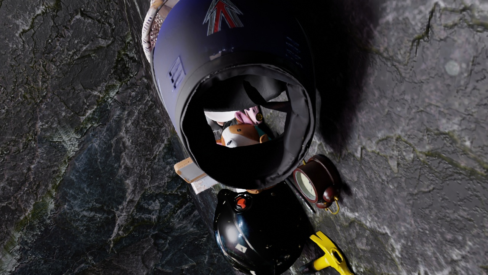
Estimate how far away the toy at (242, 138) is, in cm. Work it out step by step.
Edge pixels: (235, 112), (265, 189)
Actual size: about 20.1 cm
Size in the image = sqrt((265 - 235)^2 + (189 - 112)^2) = 83 px
Focal length: about 350 px
Depth = focal length * actual size / size in the image = 350 * 20.1 / 83 = 84.8 cm
